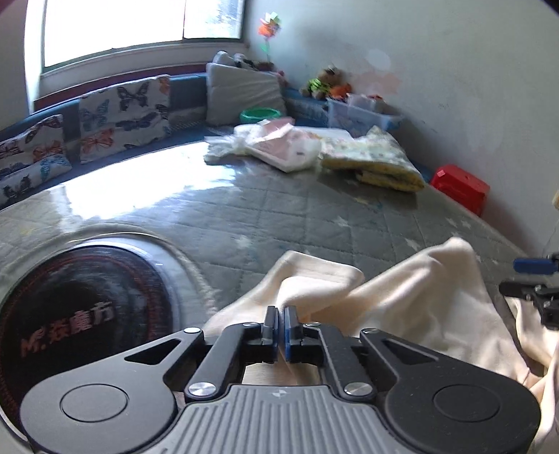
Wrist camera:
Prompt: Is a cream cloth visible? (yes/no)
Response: Yes

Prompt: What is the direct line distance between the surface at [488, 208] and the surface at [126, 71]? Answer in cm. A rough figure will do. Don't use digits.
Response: Two hundred eighty-four centimetres

